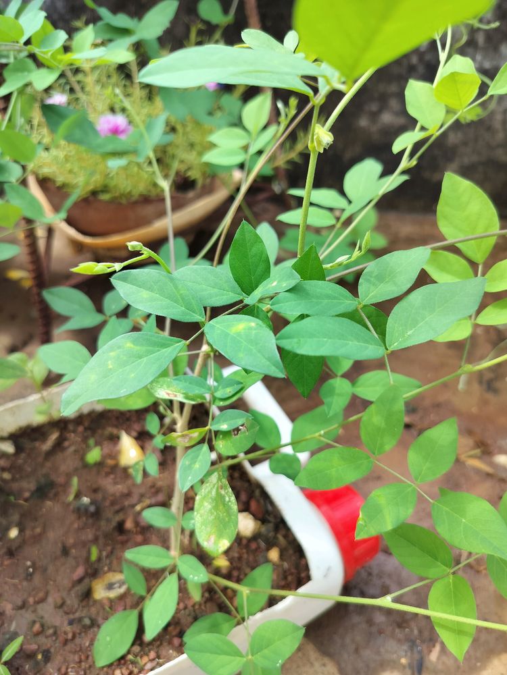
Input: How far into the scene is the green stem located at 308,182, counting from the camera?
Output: I'd estimate 30.2 cm.
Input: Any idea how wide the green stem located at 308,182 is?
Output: 0.3 cm wide.
